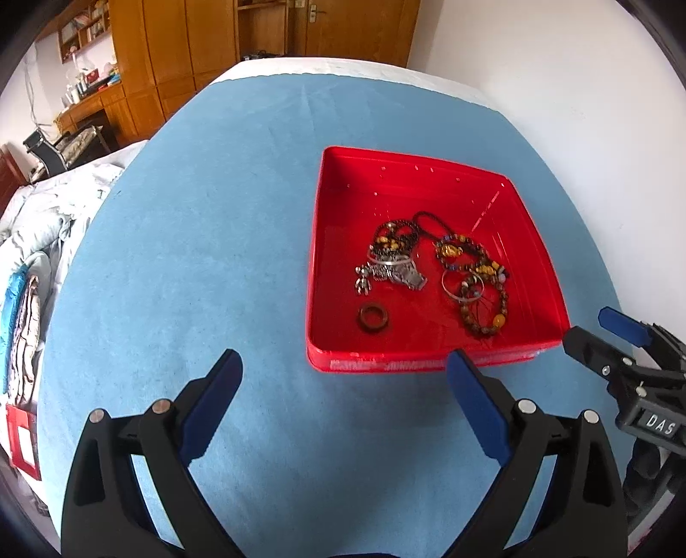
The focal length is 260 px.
1. Which is nearer to the camera, would you say: the point at (401, 248) or the point at (182, 94)? Answer in a sentence.
For the point at (401, 248) versus the point at (182, 94), closer to the camera is the point at (401, 248).
2. Which is farther away in this picture, the point at (493, 468) or the point at (215, 413)? Answer in a sentence.
Of the two, the point at (493, 468) and the point at (215, 413), the farther is the point at (493, 468).
3. What is the true 3D distance from the point at (215, 413) to the point at (254, 136)? Answer in a sentence.
Between the point at (215, 413) and the point at (254, 136), the distance is 43.9 centimetres.
4. Which lies at the greater depth: the point at (319, 77) or the point at (219, 303)? Answer in a sentence.
Of the point at (319, 77) and the point at (219, 303), the one with the larger depth is the point at (319, 77).
5. What is the depth value of the point at (254, 136)? Answer in a sentence.
In this image, the depth of the point at (254, 136) is roughly 38.3 centimetres.
6. Please compute the straight-line distance between the point at (401, 248) and the point at (182, 94). Reply in plain English.
Straight-line distance, the point at (401, 248) to the point at (182, 94): 219.8 centimetres.
